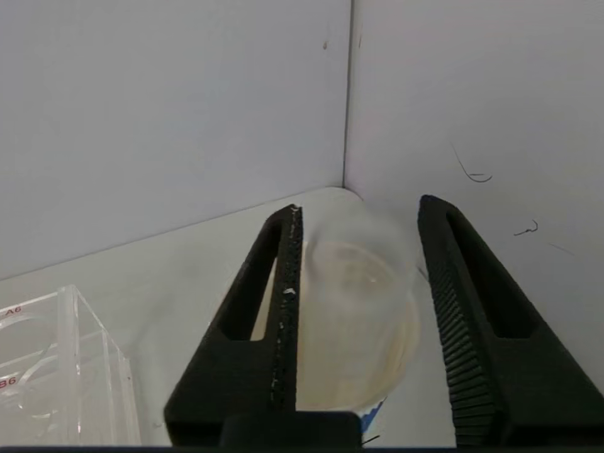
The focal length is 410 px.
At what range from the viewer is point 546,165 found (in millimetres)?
163

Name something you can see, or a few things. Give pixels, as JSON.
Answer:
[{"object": "blurred clear tube", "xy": [357, 251]}]

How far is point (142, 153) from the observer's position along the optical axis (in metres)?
0.277

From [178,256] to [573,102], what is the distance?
0.259 meters

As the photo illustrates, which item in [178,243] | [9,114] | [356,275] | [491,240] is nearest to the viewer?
[356,275]

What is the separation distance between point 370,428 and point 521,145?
16.0cm

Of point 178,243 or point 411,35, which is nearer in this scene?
point 411,35

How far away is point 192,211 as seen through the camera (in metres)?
0.323

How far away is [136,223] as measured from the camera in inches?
12.22

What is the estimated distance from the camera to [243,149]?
0.999ft

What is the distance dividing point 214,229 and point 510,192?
0.217 metres

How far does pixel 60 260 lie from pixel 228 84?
176mm

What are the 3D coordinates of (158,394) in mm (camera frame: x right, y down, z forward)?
(-80, 94, 232)

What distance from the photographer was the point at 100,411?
0.679 feet

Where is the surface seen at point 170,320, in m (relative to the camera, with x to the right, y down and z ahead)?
(-0.084, 0.060, 0.267)

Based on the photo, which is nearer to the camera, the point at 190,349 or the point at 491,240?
the point at 491,240

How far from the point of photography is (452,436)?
8.18 inches

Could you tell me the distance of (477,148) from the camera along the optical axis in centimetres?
19.8
